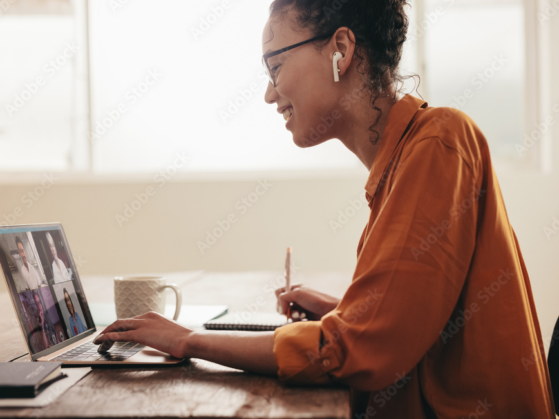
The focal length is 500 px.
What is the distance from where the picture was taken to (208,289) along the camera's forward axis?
5.65 ft

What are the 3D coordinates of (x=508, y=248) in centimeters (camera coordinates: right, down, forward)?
(37, 6, 80)

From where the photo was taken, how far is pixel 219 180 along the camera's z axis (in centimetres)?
323

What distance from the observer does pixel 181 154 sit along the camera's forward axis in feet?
10.9

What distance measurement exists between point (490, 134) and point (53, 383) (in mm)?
3062

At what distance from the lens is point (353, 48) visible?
0.99 meters

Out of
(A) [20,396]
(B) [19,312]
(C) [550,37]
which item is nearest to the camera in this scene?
(A) [20,396]

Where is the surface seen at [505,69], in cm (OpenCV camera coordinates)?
(143, -88, 311)

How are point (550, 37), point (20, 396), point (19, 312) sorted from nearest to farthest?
point (20, 396)
point (19, 312)
point (550, 37)

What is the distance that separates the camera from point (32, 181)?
3.35m

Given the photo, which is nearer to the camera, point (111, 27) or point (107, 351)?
point (107, 351)

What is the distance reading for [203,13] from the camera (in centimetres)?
330

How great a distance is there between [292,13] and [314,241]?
224cm

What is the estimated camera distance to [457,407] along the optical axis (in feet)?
2.53

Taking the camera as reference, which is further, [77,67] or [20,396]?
[77,67]

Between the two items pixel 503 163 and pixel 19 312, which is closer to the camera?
pixel 19 312

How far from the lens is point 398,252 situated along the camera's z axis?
69cm

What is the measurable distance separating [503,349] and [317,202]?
241 centimetres

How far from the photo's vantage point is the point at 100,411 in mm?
578

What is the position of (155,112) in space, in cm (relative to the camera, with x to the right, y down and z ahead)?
(-82, -65, 334)

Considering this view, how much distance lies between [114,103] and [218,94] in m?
0.71

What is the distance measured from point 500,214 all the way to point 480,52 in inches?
106

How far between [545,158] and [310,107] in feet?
8.43
